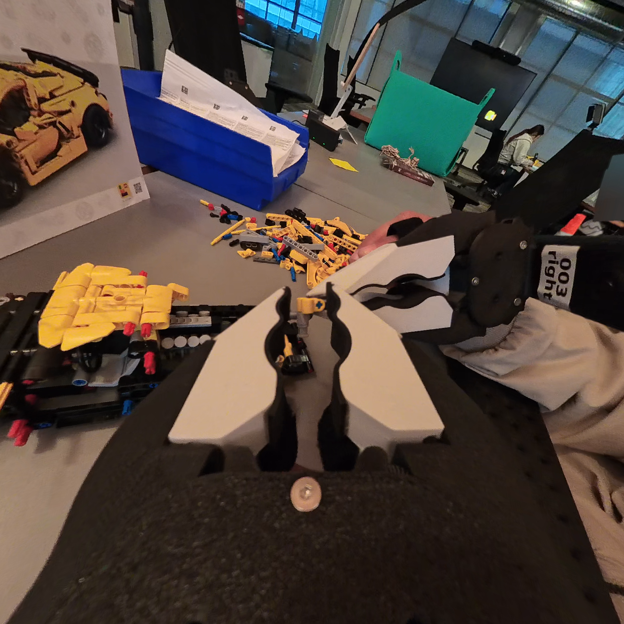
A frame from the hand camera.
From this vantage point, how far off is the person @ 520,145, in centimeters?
377.5 centimeters
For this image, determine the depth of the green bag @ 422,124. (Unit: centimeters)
106.7 centimeters
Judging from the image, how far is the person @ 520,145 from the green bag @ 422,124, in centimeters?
406.6 centimeters
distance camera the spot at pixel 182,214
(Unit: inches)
14.4 inches
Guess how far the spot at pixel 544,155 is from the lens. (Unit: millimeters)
4744 millimeters
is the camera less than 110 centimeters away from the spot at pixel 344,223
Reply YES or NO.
YES
